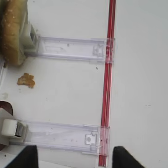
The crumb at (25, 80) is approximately 2.4 cm in width.
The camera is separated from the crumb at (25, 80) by 32.6 cm.
